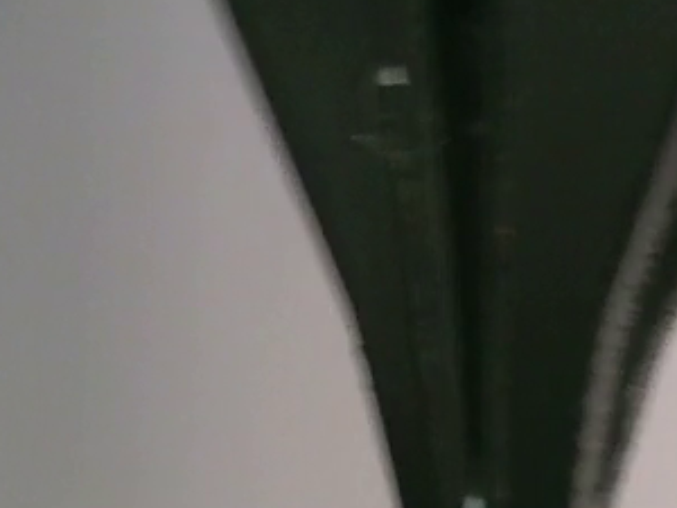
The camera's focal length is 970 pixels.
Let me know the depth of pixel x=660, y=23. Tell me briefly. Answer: About 6.8 centimeters.
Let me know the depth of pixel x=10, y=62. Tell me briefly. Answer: About 65.8 centimeters.
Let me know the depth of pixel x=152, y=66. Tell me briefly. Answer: About 63.8 centimeters.
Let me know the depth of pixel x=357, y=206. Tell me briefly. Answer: About 8.5 centimeters.
